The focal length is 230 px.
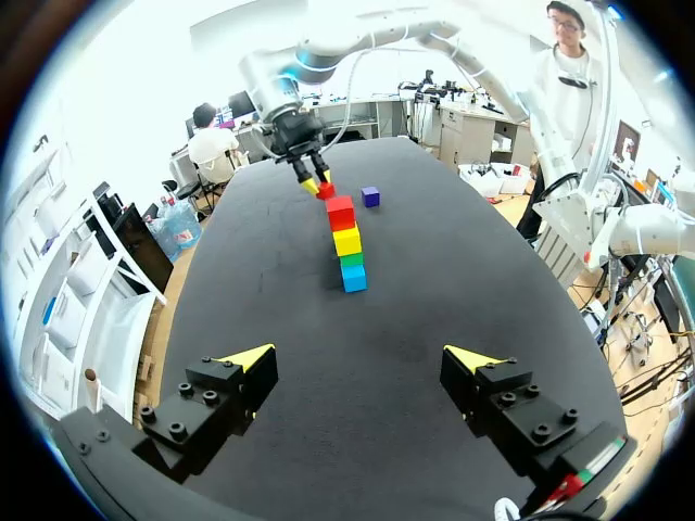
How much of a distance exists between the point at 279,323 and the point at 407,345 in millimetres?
173

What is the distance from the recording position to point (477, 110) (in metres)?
1.743

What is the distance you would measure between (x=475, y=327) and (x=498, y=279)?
103 millimetres

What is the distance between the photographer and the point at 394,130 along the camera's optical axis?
2.644m

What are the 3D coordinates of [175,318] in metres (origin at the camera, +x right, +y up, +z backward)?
(-0.328, -0.095, -0.306)

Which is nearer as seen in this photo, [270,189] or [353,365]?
[353,365]

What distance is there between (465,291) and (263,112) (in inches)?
19.84

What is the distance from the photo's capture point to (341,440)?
191 mm

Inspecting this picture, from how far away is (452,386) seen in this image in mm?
90

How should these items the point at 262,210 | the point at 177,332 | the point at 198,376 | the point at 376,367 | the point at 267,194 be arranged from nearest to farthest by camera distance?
the point at 198,376
the point at 376,367
the point at 177,332
the point at 262,210
the point at 267,194

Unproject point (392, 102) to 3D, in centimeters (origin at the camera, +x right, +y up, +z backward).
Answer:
(43.6, 206.7, -234.5)

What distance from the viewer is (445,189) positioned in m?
0.505

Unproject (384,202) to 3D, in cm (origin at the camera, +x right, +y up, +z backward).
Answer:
(5.8, 13.5, -47.7)

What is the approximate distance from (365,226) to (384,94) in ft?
8.873

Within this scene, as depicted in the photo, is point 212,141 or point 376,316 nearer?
point 376,316

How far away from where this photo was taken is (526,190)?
191.9 cm

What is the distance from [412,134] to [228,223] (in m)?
2.694

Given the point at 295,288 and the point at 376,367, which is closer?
the point at 376,367

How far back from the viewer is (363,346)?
0.878ft

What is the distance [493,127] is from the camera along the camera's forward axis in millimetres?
1598

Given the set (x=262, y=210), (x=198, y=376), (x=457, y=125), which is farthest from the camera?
(x=457, y=125)

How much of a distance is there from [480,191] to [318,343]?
6.871 ft

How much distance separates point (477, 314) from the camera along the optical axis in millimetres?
280
